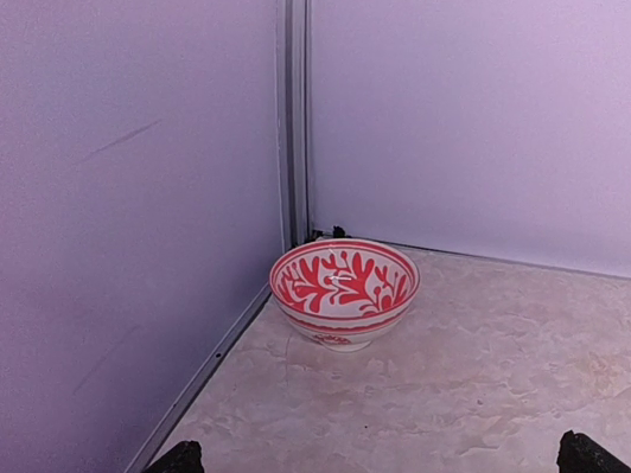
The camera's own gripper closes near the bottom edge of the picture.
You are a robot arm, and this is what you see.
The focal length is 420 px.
> What lateral correction lines the TCP up with the red-and-white patterned bowl at (344, 291)?
2.7 centimeters to the left
> Going 10 centimeters along the direction the fingers point: short of the red-and-white patterned bowl at (344, 291) still?
yes
